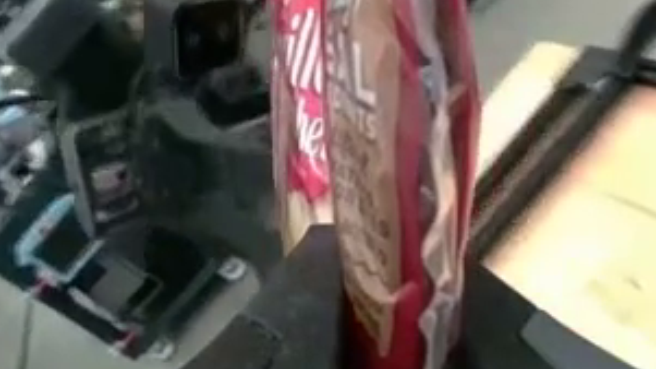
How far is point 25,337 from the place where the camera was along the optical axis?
155.02 inches

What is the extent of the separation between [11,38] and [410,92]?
0.36 meters

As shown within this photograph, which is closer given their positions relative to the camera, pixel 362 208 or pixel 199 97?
pixel 362 208

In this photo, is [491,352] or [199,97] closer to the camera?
[491,352]

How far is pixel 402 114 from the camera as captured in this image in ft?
0.24

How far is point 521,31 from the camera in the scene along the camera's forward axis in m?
2.46

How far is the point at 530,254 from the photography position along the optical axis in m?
0.68

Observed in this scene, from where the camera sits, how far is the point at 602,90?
0.71 m

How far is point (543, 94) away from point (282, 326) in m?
0.77

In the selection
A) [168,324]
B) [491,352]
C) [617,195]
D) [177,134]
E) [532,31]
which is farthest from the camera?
[168,324]

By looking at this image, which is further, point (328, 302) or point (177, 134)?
point (177, 134)

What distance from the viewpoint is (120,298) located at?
108.46 inches

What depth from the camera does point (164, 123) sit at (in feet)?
1.05

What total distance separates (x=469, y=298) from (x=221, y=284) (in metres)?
2.82

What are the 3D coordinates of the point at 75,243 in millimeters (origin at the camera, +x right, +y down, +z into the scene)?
(-933, 215, 2564)

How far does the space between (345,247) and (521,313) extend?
0.80 inches

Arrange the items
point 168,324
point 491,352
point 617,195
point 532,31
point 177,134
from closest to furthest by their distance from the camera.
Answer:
point 491,352 → point 177,134 → point 617,195 → point 532,31 → point 168,324

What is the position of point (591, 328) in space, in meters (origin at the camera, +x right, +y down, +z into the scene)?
(0.210, 0.114, 0.587)

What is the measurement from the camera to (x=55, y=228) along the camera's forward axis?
2521 mm

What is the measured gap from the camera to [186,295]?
2.82 metres

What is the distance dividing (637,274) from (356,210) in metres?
0.57

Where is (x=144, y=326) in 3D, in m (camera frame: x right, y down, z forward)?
(-0.730, 0.558, 2.804)

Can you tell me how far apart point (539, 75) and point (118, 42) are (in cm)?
56.4
